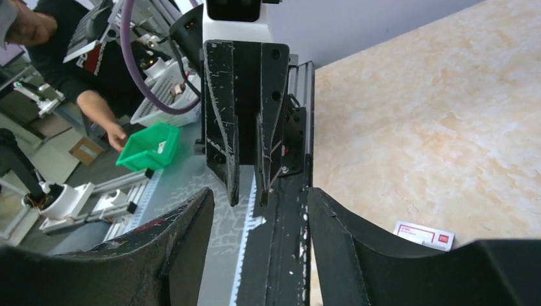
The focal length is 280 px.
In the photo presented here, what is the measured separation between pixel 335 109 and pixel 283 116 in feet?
1.405

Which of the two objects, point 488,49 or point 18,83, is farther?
point 18,83

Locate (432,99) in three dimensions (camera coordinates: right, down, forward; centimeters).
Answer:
(29.5, -9.7, 50.7)

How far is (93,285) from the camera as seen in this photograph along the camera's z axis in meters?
0.049

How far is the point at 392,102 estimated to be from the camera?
55.3 cm

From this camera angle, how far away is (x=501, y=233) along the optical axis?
0.328 m

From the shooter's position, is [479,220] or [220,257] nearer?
[479,220]

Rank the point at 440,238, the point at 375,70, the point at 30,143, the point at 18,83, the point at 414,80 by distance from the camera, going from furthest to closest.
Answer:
the point at 30,143, the point at 18,83, the point at 375,70, the point at 414,80, the point at 440,238

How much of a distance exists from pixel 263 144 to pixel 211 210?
6.0cm

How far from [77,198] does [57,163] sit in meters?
3.750

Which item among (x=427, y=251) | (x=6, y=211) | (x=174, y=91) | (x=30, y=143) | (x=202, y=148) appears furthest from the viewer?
(x=30, y=143)

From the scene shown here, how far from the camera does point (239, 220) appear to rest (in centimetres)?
54.6

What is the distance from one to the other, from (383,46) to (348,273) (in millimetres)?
728

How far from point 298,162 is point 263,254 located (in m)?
0.191

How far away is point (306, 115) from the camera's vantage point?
26.01 inches

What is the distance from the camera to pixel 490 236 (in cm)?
33.1

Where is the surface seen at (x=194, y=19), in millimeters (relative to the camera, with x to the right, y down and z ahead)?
(-74, -132, 275)

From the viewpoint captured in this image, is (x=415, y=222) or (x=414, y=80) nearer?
(x=415, y=222)

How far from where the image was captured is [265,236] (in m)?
0.489

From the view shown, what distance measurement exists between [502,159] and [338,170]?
0.769 feet

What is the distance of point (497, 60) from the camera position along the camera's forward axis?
49.0cm

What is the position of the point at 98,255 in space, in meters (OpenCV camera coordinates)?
(-0.038, 0.023, 0.062)

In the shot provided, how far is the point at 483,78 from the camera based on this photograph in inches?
18.91
